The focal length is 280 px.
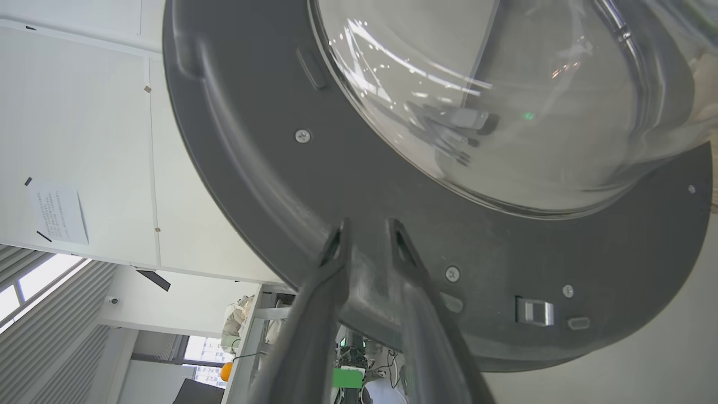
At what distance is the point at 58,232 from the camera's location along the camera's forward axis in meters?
1.12

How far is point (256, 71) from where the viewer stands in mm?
115

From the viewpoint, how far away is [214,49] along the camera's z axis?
0.11 metres

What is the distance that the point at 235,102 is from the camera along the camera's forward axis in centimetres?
11.0

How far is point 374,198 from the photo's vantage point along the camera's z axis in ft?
0.38

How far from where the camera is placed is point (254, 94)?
11.2cm

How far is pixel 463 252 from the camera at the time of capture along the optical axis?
114mm
